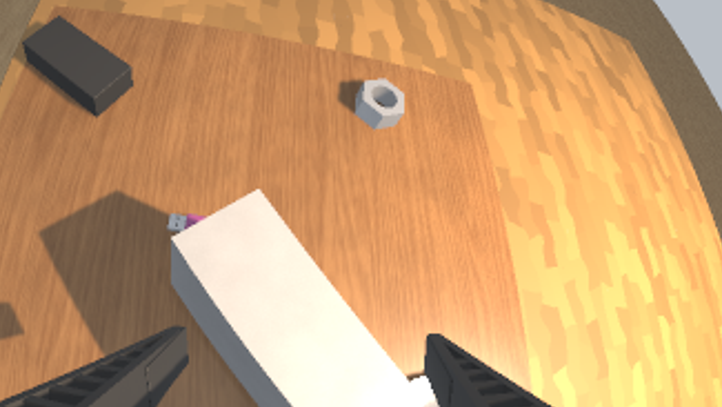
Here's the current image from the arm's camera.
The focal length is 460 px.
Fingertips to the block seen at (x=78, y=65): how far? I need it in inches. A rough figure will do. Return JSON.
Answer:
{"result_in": 11}
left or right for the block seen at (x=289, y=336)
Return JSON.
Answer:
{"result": "left"}
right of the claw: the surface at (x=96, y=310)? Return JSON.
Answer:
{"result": false}
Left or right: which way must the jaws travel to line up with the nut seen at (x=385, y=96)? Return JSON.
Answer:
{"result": "right"}
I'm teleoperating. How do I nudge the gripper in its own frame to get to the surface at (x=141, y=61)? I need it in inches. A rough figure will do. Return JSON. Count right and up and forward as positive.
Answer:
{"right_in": -6, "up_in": 6, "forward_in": 8}
